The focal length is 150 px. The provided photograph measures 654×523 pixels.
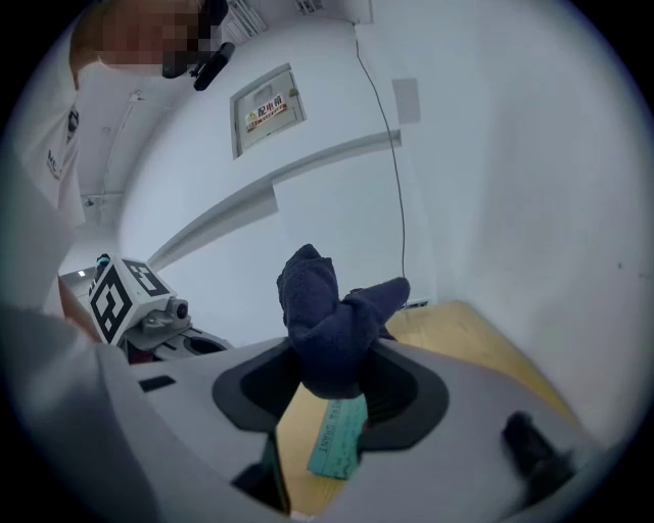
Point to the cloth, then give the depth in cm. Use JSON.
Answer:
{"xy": [322, 316], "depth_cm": 9.5}

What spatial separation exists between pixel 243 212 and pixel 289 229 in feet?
1.350

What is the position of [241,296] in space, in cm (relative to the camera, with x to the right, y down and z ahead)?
(-65.0, 26.6, 103.1)

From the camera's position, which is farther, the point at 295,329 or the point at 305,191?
the point at 305,191

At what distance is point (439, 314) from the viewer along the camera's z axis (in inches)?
18.79

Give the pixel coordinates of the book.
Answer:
[337,444]

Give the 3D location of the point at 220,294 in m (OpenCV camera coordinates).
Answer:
(-0.896, 0.278, 1.091)

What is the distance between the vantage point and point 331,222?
70.5cm

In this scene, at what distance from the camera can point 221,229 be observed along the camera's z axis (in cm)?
97.2

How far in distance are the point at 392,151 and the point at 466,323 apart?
0.725m

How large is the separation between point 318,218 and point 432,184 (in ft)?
1.748

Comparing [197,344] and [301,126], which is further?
[301,126]

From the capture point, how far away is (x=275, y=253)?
89.1 cm

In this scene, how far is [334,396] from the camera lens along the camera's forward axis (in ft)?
0.286

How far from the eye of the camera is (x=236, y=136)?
2.262 ft

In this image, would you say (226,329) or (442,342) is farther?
(226,329)

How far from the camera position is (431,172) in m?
0.526

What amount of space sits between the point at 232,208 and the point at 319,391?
3.749 ft

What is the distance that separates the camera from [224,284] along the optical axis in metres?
1.058
